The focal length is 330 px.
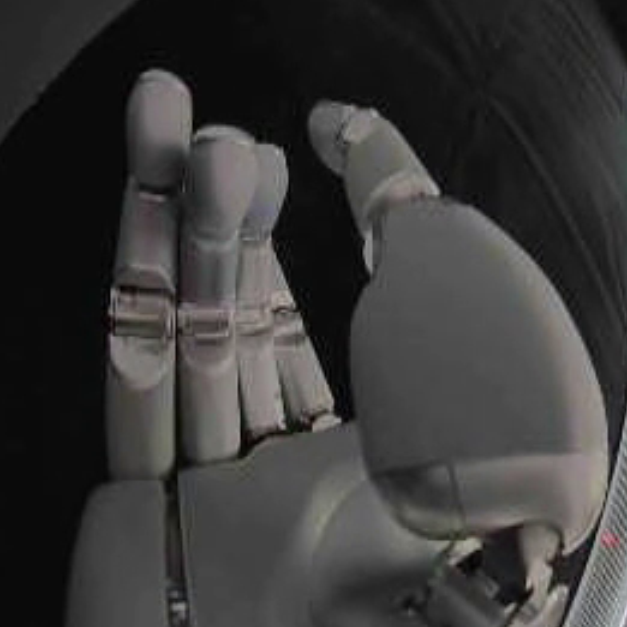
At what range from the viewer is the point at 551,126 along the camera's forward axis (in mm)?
1063

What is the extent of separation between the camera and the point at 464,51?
2.822ft

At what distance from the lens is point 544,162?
1.035 m

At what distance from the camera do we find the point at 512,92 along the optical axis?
95.7 centimetres

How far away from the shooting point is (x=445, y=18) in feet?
2.716

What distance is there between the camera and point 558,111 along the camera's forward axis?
1.090m

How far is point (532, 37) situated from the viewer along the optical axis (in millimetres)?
1024

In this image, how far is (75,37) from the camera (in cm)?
15.8

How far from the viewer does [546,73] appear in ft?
3.476
